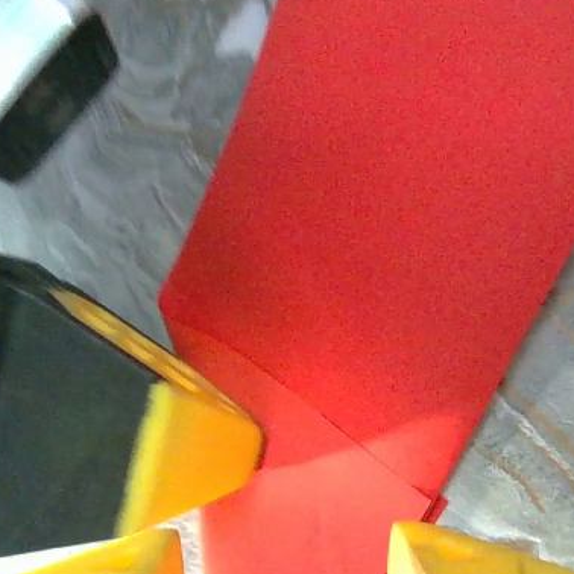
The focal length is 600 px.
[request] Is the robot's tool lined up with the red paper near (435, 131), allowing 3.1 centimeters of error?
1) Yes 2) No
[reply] 2
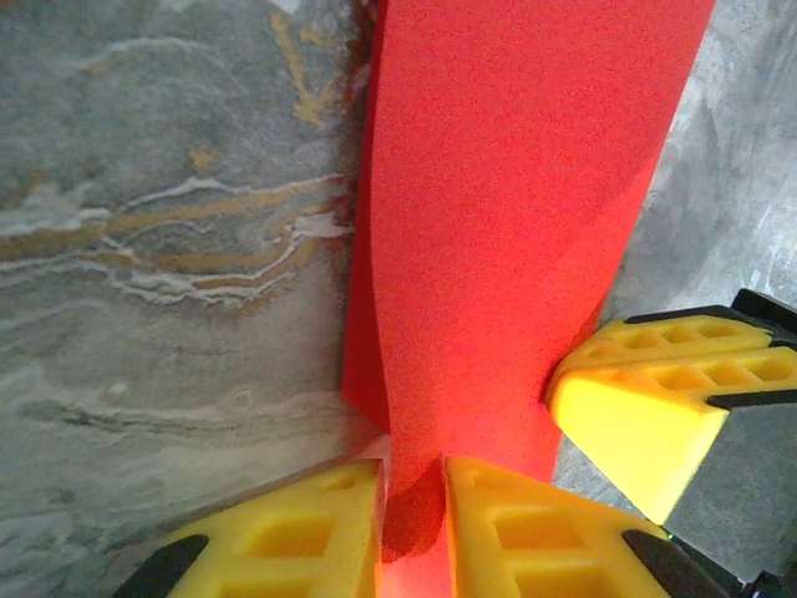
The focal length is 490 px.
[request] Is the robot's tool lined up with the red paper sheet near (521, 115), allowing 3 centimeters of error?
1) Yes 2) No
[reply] 2
